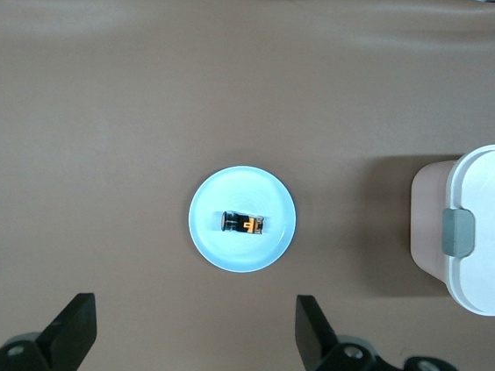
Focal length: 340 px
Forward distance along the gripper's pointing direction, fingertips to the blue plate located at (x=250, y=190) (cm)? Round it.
About 44 centimeters.
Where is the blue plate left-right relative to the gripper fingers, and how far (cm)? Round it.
7 centimeters to the right to line up with the blue plate.
